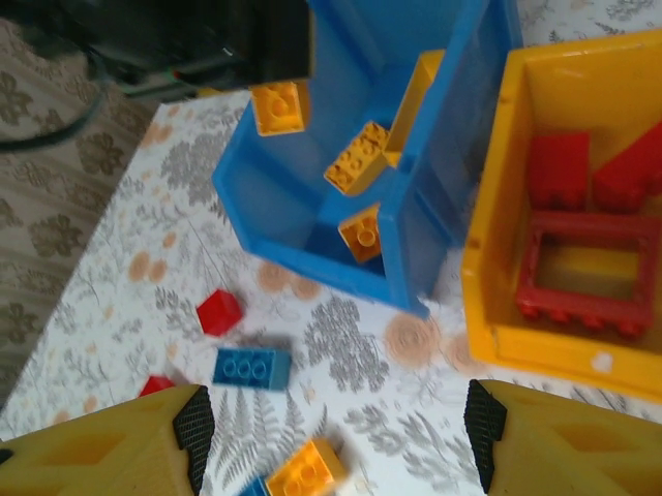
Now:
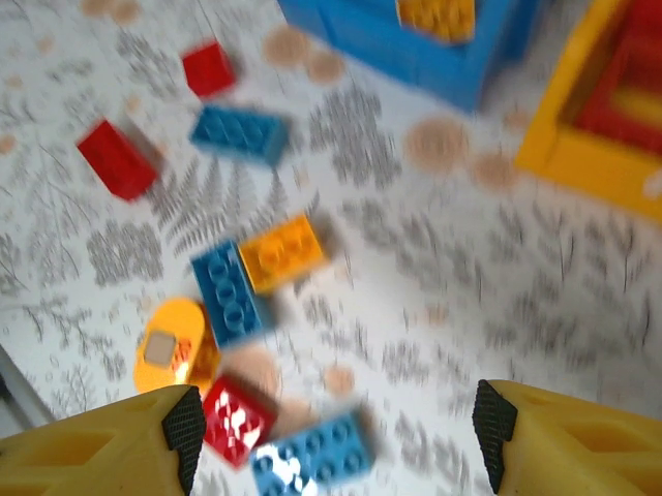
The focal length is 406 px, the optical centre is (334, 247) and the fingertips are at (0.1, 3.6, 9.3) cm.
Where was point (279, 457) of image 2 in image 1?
out of view
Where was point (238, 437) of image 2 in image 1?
out of view
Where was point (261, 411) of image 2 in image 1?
out of view
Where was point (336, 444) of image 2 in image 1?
out of view
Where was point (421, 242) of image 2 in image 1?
[422, 439]
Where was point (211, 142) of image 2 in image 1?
[230, 380]
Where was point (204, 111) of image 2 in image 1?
[219, 354]
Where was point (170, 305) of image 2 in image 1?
out of view
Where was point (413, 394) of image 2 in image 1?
out of view
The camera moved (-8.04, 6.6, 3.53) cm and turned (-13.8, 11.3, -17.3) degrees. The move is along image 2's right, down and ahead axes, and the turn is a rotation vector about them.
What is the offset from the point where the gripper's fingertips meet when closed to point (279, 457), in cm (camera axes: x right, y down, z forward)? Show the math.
Match in image 1: out of view, so can't triangulate
Depth ≈ 22.0 cm
Right of the camera = (x - centre x) × depth / focal length = (279 - 334) × 22.0 / 406 = -3.0 cm
Down from the camera = (y - centre y) × depth / focal length = (457 - 247) × 22.0 / 406 = 11.4 cm
Offset = (right, down, depth) - fingertips = (-3.0, 11.4, 22.0) - (0.1, 3.6, 9.3) = (-3.1, 7.8, 12.7) cm
Between the fingers? no
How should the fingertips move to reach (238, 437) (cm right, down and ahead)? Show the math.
Match in image 1: out of view, so can't triangulate
Depth ≈ 23.1 cm
Right of the camera = (x - centre x) × depth / focal length = (238 - 334) × 23.1 / 406 = -5.5 cm
Down from the camera = (y - centre y) × depth / focal length = (437 - 247) × 23.1 / 406 = 10.8 cm
Offset = (right, down, depth) - fingertips = (-5.5, 10.8, 23.1) - (0.1, 3.6, 9.3) = (-5.6, 7.2, 13.8) cm
Between the fingers? no
